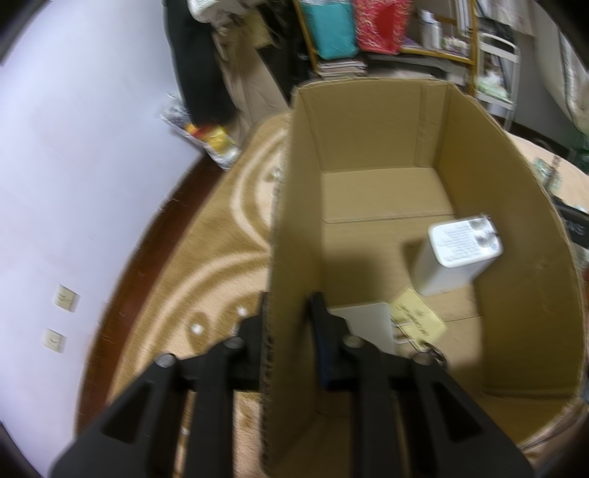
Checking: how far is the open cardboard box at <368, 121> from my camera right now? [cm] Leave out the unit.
18.0

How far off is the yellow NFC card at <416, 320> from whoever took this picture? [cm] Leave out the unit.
14.3

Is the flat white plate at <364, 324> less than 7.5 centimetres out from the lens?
Nope

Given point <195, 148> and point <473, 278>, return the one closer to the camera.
point <473, 278>

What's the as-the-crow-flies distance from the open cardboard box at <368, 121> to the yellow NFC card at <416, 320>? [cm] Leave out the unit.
17.5

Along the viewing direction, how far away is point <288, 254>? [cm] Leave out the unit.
9.7

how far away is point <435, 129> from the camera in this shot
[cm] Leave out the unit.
17.0

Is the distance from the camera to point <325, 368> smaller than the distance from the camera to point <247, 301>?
Yep

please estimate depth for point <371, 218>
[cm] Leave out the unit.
19.9

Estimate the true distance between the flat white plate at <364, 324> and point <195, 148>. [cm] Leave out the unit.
114.1

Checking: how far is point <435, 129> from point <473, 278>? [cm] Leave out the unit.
14.4

